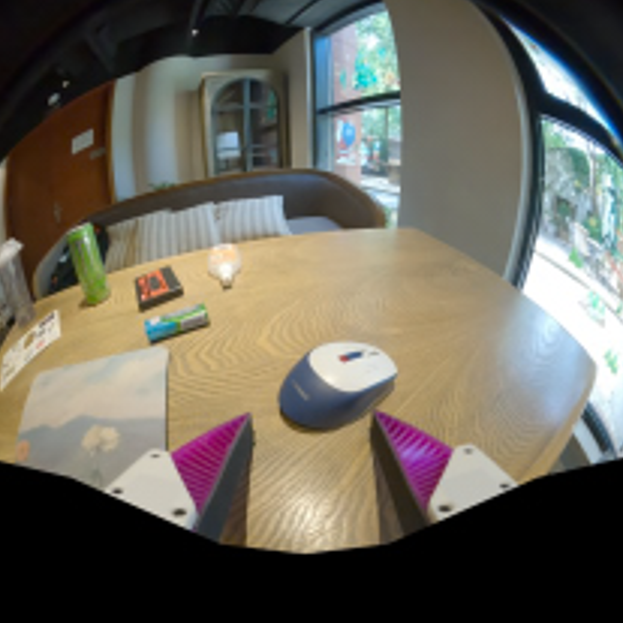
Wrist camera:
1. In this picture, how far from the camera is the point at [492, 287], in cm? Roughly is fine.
41
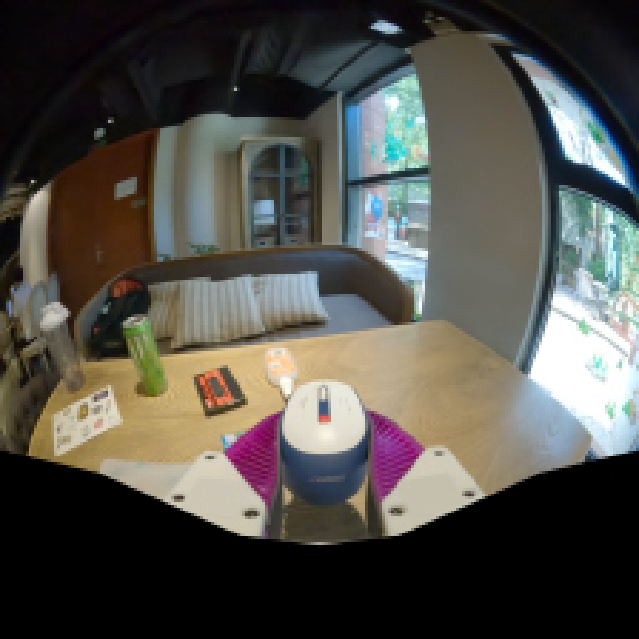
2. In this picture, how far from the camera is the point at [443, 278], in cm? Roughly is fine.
119
